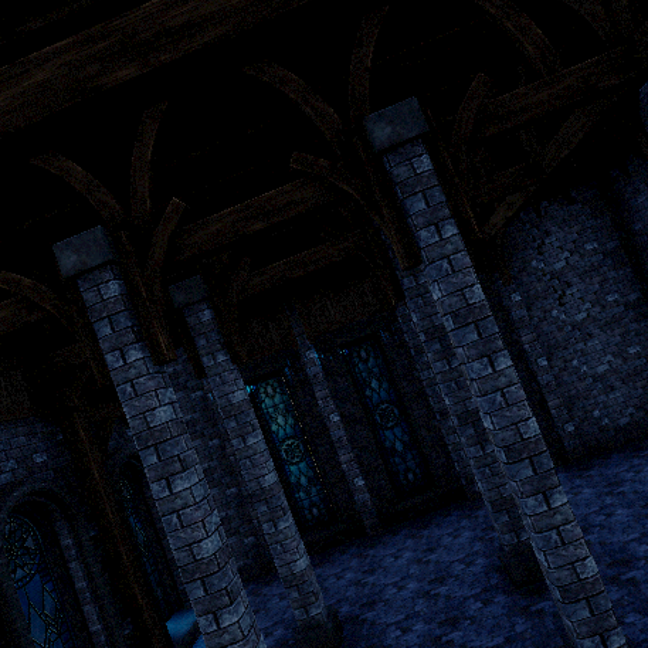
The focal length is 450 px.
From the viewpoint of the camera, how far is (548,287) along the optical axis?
1259 centimetres

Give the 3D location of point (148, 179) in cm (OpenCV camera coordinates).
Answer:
(-223, -182, 601)

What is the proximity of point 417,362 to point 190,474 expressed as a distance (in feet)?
28.0

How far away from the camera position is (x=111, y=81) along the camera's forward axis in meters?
2.80

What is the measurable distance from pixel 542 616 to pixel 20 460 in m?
8.92

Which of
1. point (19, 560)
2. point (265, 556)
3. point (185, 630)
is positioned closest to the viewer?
point (19, 560)

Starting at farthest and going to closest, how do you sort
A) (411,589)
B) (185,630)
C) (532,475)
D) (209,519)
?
1. (185,630)
2. (411,589)
3. (209,519)
4. (532,475)

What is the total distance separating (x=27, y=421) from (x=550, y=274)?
12893 millimetres

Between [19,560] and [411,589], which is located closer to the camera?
[19,560]

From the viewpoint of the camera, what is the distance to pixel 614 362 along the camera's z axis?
40.0ft

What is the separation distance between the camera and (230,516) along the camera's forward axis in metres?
13.0

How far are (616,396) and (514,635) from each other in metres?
8.17

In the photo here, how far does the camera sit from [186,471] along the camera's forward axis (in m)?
5.35

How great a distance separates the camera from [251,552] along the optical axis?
12877 mm

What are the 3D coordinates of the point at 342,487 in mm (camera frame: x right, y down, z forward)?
(553, 4790, 12946)

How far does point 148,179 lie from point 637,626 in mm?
8753

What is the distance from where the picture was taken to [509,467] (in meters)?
4.95

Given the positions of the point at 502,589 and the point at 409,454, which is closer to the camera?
the point at 502,589

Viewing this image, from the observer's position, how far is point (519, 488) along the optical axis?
4905mm

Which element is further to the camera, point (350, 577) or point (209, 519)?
point (350, 577)

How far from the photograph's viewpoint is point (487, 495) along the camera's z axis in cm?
778

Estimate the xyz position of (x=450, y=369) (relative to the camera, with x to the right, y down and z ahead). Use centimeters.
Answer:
(228, 84, 804)

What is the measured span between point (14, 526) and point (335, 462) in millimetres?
7727
